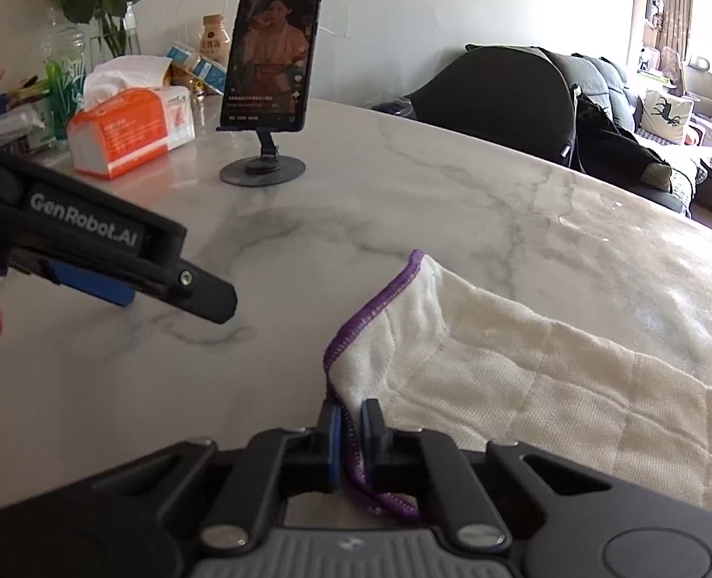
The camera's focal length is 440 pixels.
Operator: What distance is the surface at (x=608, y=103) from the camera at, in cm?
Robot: About 184.9 centimeters.
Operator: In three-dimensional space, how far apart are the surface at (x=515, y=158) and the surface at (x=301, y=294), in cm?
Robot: About 34.3 centimeters.
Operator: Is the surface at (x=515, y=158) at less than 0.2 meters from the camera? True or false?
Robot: False.
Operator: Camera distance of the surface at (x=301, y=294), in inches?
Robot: About 9.8 inches.
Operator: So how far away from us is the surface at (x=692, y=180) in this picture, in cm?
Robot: About 185.0 centimeters.
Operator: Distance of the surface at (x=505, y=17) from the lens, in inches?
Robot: About 54.3 inches.
